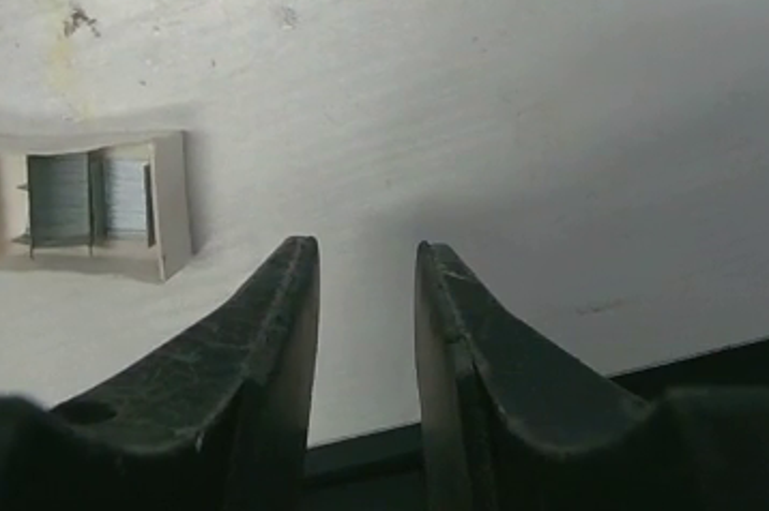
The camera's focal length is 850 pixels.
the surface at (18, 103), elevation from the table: 0 cm
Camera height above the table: 17 cm
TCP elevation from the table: 3 cm
